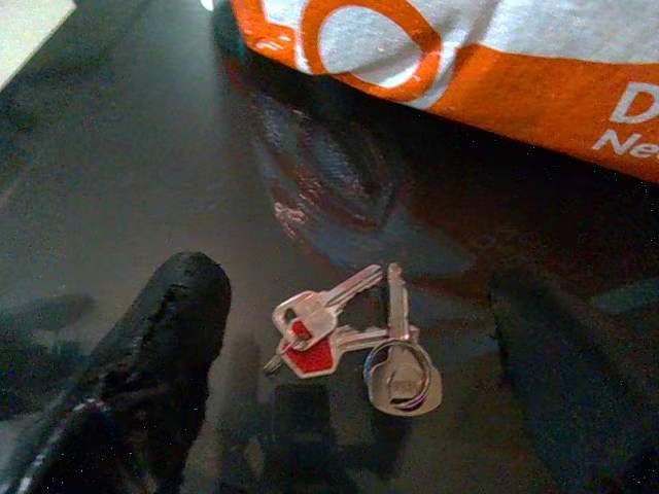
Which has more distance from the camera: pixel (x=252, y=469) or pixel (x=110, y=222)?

Pixel (x=110, y=222).

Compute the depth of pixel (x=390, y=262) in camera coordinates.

169 millimeters.

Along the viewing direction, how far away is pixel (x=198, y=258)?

93 millimeters.

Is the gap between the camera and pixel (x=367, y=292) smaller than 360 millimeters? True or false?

True.

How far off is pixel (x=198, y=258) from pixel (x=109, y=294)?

89 millimeters.

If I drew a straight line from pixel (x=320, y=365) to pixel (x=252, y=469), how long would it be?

41 millimeters.

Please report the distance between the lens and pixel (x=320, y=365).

152 millimeters.

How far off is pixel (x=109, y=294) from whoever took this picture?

160 millimeters.

